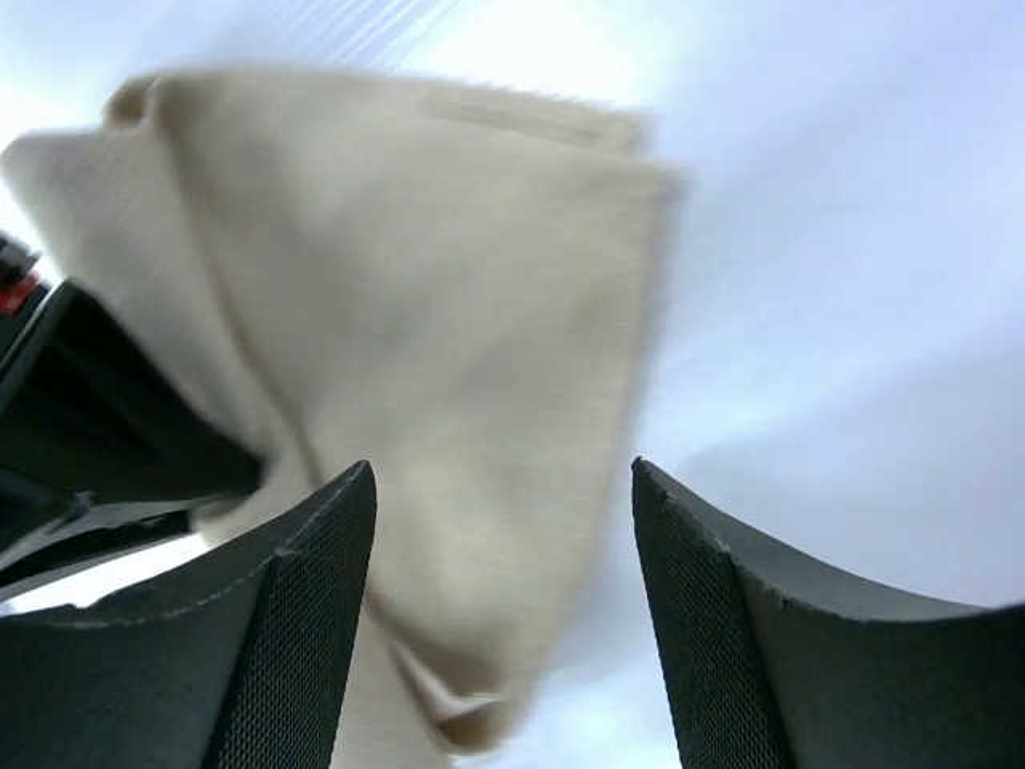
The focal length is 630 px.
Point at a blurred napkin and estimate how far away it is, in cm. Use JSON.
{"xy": [450, 289], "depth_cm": 18.8}
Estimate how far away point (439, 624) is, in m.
0.215
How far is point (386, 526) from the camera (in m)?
0.214
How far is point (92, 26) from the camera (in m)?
0.210
